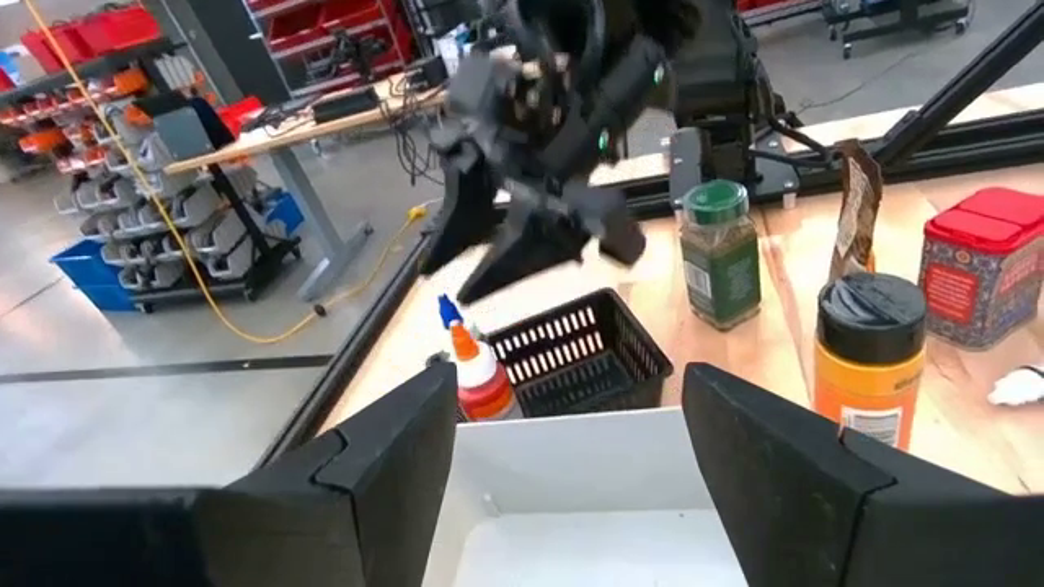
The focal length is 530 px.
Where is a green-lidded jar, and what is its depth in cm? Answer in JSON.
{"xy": [720, 233], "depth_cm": 37.2}
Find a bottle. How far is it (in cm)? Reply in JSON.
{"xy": [871, 302], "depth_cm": 24.1}
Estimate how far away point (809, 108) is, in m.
2.812
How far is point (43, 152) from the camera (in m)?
2.583
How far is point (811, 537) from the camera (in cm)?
6.7
